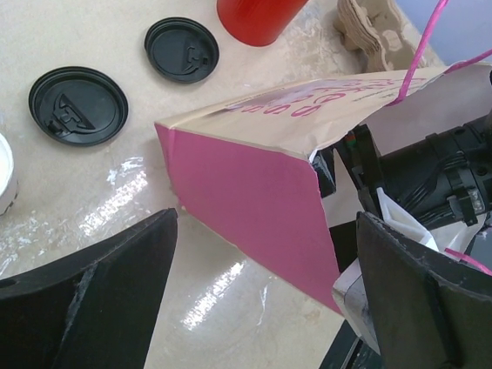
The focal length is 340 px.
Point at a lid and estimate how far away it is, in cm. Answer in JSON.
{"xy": [78, 105], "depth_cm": 37.0}
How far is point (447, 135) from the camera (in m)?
0.207
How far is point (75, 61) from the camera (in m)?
0.385
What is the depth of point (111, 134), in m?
0.370
